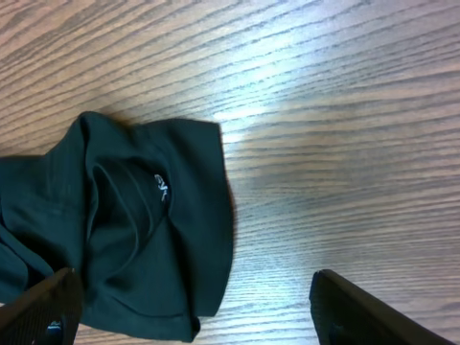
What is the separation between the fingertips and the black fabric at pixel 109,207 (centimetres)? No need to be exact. 17 centimetres.
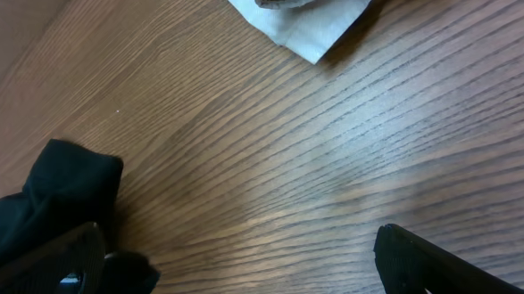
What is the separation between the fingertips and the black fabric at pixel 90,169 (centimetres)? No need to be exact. 32 centimetres.
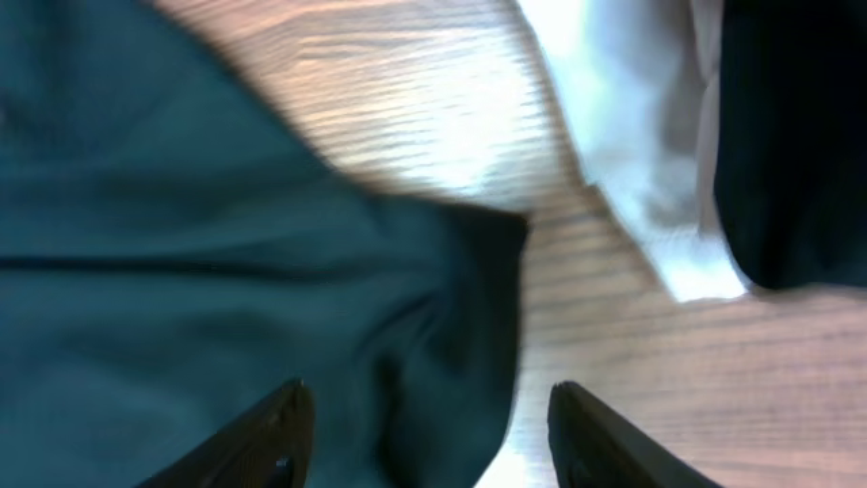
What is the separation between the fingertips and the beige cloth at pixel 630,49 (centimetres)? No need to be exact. 11 centimetres.
